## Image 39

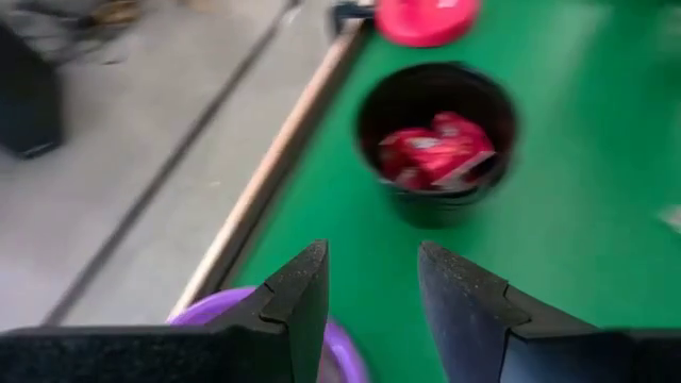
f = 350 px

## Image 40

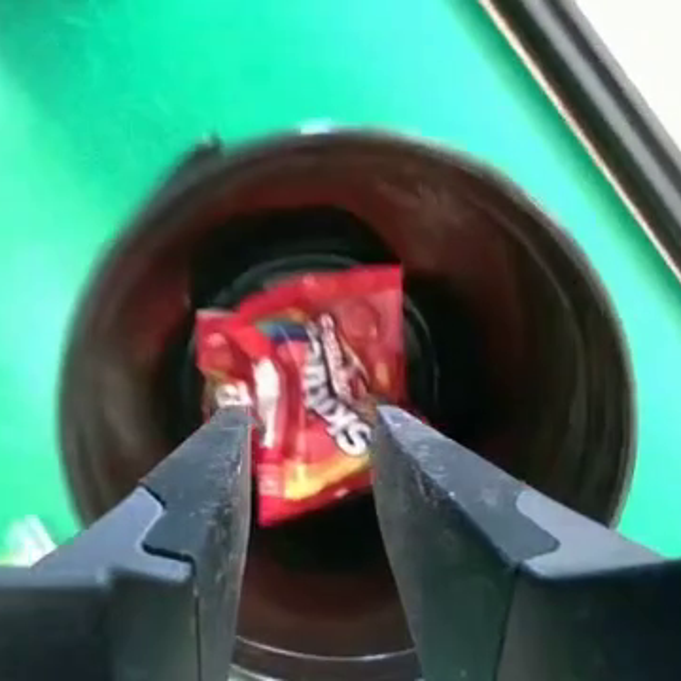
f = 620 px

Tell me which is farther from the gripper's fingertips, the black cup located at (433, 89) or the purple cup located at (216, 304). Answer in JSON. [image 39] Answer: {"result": "black cup"}
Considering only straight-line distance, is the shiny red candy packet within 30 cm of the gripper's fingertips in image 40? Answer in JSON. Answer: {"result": true}
